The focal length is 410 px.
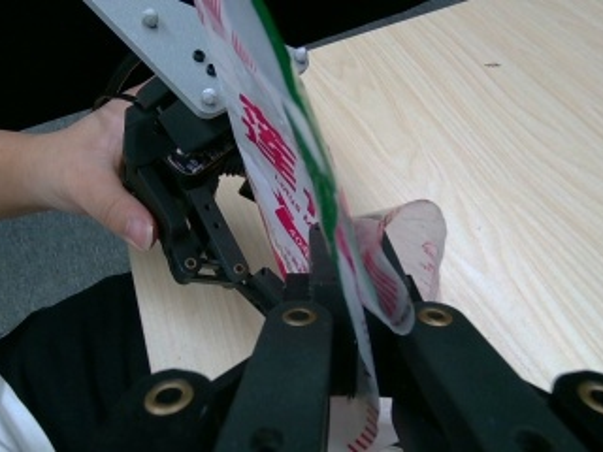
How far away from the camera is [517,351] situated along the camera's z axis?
25.6 centimetres

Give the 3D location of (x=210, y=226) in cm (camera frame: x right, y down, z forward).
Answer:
(-4.3, 0.0, 19.6)

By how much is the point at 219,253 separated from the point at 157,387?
14.0 cm

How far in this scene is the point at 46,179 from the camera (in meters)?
0.226

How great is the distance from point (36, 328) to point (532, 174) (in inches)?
17.64

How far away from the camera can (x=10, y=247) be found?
1.094 metres

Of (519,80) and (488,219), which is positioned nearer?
(488,219)

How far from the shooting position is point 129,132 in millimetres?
186

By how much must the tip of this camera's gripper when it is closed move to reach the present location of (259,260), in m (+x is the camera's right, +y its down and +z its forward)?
(-0.042, 0.017, 0.194)

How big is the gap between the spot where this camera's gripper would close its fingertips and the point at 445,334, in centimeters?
4.6

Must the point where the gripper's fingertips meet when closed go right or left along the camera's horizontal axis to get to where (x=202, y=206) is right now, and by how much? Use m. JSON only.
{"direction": "left", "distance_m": 0.058}

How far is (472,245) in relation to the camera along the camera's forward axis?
29.8cm

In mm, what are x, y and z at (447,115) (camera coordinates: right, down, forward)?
(133, -100, 369)

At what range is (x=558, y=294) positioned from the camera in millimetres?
272

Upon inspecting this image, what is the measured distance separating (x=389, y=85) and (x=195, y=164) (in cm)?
27.0

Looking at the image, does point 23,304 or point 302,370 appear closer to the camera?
point 302,370

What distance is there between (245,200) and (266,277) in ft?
0.456

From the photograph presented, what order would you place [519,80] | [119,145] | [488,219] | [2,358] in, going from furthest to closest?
[519,80] → [2,358] → [488,219] → [119,145]

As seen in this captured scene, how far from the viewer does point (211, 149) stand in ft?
0.622

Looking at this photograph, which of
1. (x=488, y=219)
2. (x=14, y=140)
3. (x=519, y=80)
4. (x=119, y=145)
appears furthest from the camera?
(x=519, y=80)

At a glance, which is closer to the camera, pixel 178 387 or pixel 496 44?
pixel 178 387

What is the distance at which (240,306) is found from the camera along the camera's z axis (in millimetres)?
289

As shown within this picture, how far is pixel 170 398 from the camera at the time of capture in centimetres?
6.1

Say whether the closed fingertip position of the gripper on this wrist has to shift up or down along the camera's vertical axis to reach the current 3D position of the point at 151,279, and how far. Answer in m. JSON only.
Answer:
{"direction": "down", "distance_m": 0.032}

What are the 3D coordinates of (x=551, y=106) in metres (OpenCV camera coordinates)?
(0.225, -0.108, 0.363)

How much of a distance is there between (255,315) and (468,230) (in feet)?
0.554

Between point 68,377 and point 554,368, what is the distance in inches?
14.26
